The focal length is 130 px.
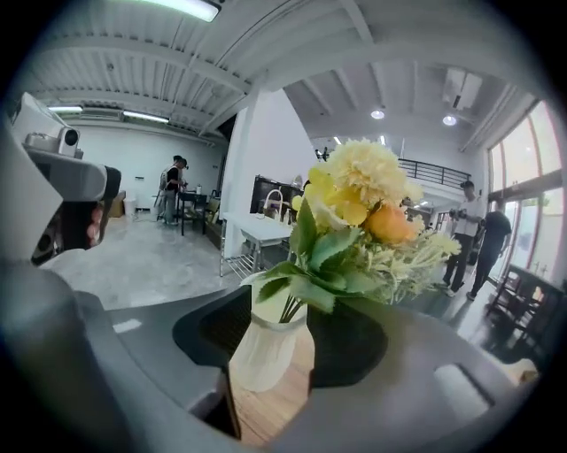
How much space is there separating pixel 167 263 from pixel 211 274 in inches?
27.77

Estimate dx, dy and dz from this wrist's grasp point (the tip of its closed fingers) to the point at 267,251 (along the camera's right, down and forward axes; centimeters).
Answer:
(-15.0, 28.1, 138.5)

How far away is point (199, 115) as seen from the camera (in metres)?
2.480

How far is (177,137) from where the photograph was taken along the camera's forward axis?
3.095 metres

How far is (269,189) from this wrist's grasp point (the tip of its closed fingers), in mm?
2262

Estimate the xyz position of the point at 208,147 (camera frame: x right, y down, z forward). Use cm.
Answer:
(-251.3, -261.5, 397.6)

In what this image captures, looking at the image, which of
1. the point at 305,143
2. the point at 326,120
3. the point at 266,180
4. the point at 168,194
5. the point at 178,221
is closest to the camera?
the point at 266,180

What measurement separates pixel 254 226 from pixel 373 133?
6.794 meters

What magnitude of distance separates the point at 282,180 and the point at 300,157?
3.575 ft

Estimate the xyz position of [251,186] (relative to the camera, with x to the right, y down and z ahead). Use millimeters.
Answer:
(-404, -490, 1757)

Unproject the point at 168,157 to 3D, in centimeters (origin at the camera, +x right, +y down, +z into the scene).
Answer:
(-340.3, -198.6, 311.8)

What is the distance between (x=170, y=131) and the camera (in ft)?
9.145

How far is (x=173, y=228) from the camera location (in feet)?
8.645

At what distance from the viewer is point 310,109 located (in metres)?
5.393

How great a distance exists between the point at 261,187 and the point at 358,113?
6.394 metres

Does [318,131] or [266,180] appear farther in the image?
[318,131]

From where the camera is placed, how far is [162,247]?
1.853m

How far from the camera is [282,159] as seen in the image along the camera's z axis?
3.043m

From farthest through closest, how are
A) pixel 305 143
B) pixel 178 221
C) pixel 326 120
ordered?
pixel 326 120, pixel 305 143, pixel 178 221

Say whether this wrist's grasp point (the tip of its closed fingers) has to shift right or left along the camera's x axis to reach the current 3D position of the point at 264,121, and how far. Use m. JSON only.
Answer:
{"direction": "left", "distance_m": 0.229}

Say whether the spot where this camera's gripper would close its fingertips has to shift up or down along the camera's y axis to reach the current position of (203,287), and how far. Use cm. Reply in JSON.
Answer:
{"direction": "down", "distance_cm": 71.0}

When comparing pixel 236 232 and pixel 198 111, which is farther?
pixel 198 111

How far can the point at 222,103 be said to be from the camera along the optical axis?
217.6cm

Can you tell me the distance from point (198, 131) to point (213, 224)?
3218mm

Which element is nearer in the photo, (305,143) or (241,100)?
(241,100)

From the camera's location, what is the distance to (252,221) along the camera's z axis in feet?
4.084

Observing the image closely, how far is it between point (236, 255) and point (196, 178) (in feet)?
11.952
